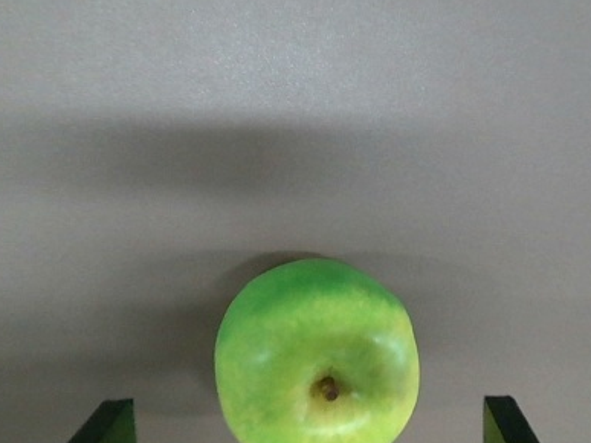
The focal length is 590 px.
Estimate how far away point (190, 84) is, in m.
0.254
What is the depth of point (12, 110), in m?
0.244
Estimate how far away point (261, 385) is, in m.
0.212
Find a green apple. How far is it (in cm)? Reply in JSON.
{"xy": [316, 344], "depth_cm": 21.4}
